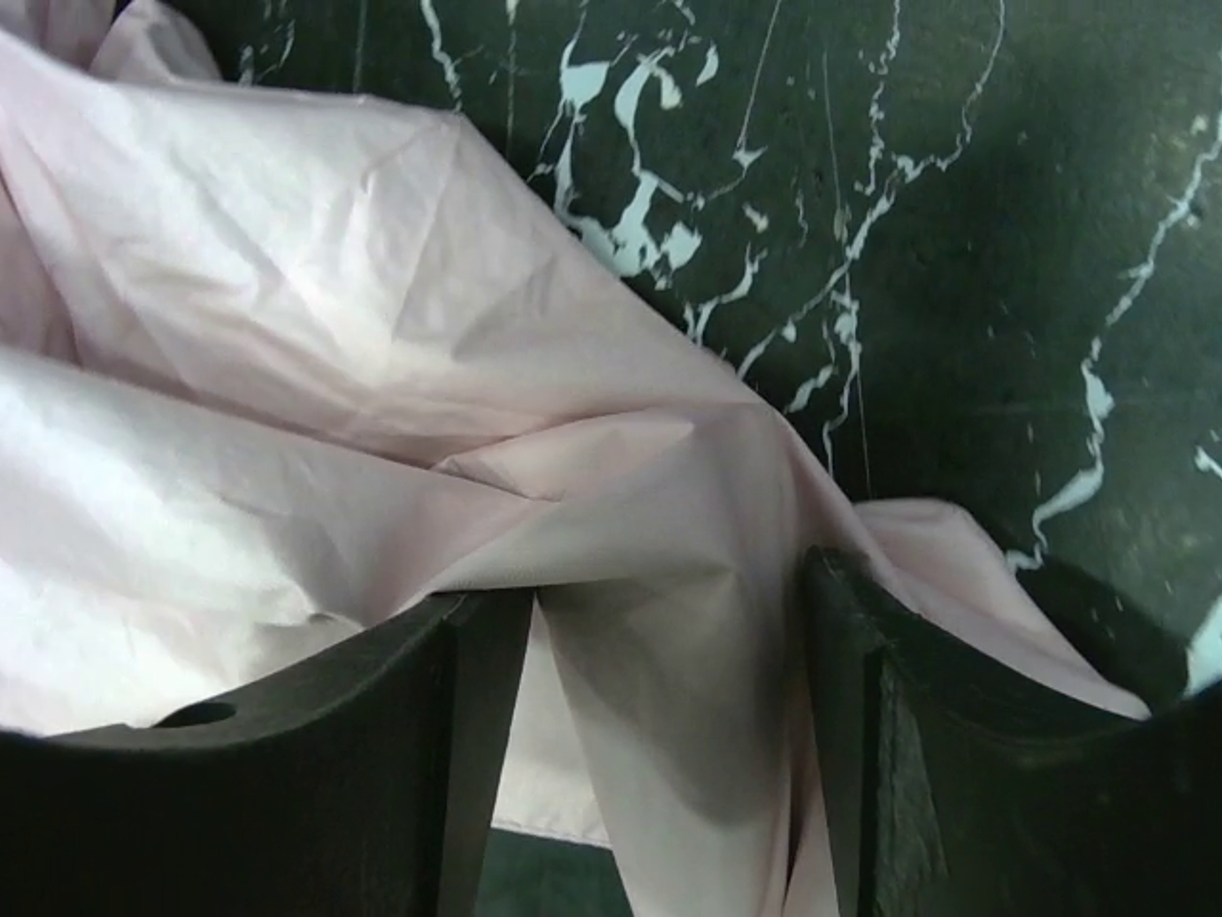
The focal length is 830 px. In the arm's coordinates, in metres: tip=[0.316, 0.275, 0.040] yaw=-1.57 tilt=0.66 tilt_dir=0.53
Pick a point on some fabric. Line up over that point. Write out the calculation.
Fabric: at (296, 400)
Going straight down, the gripper lands at: (662, 565)
Gap right in the image ≈ -0.068 m
Gap up in the image ≈ 0.027 m
Image right, in the arm's axes = (cos(yaw), sin(yaw)) = (cos(-1.57), sin(-1.57)) = (0.001, -1.000)
Image up, in the arm's axes = (-sin(yaw), cos(yaw)) = (1.000, 0.001)
Move = gap right × image right + gap up × image up = -0.068 × (0.001, -1.000) + 0.027 × (1.000, 0.001) = (0.027, 0.068) m
Goal = tip + move = (0.316, 0.275) + (0.027, 0.068) = (0.343, 0.343) m
Length of the move = √(0.027² + 0.068²) = 0.073 m
Lined up before the move (within 0.02 m)? 0.073 ≥ 0.02, so no
